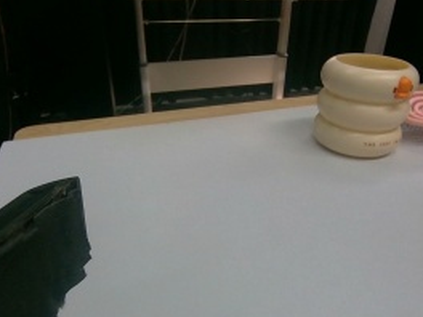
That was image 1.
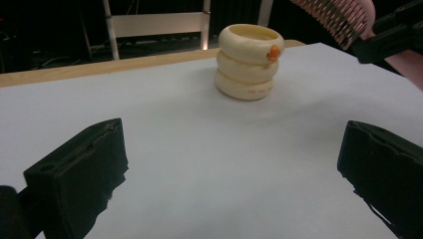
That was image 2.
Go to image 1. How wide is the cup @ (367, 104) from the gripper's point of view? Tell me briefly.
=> Looks like 99 mm.
